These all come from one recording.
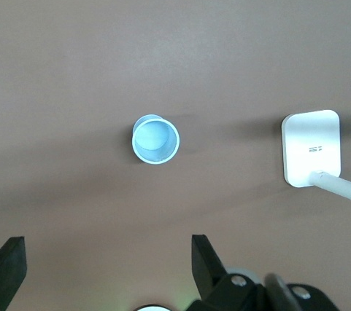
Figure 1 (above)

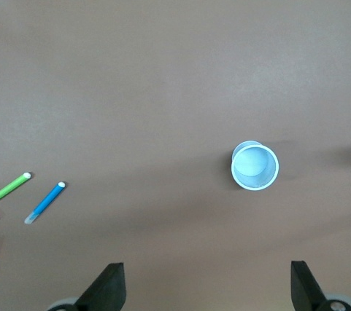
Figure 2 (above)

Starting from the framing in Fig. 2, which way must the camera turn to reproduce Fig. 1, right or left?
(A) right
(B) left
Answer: A
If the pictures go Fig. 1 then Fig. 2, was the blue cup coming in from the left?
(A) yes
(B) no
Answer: A
